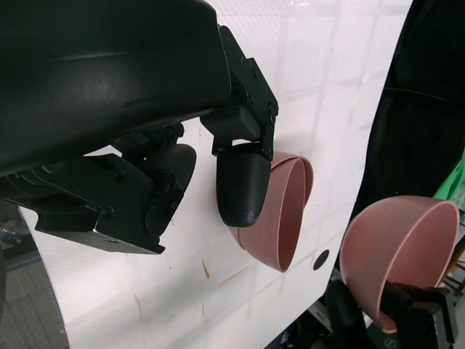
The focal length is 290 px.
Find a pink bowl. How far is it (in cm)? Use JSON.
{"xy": [270, 240], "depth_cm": 27.8}
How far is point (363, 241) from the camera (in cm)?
23.6
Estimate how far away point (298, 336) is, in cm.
149.8
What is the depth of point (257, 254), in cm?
30.6
